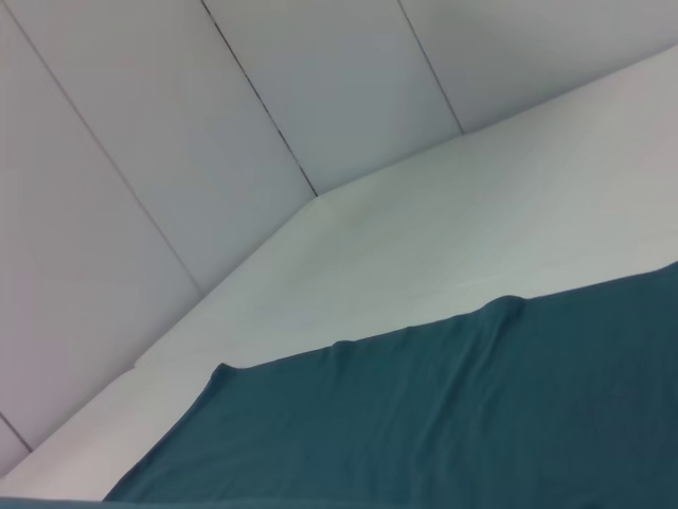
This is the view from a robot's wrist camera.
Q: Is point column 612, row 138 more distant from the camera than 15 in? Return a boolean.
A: true
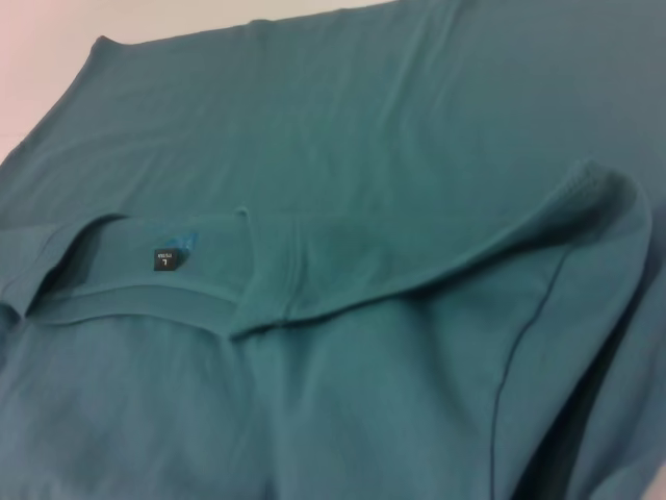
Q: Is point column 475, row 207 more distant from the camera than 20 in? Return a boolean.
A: false
